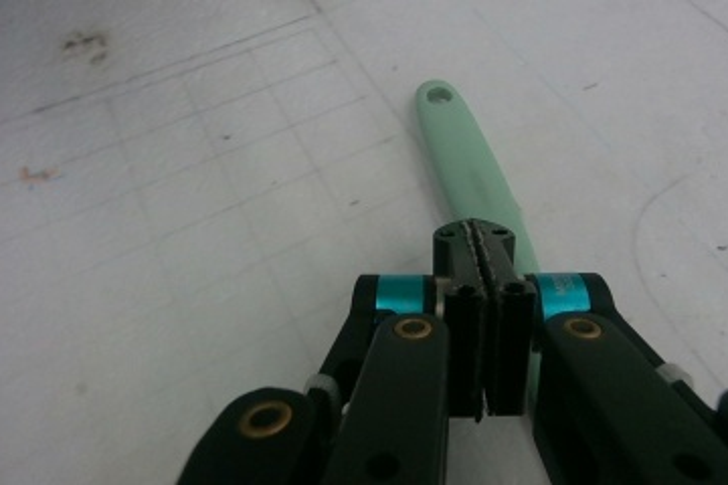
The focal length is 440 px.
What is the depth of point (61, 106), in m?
0.138
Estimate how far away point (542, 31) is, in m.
0.158
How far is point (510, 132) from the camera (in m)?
0.135
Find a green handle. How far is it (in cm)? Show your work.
Location: (476, 188)
Opposite edges: (446, 194), (498, 168)
Span in pixels = √((498 − 446)² + (194 − 168)²) = 58 px
Physical span ≈ 1.7 cm
Depth = focal length × physical span / span in pixels = 440 × 1.7 / 58 = 12.9 cm
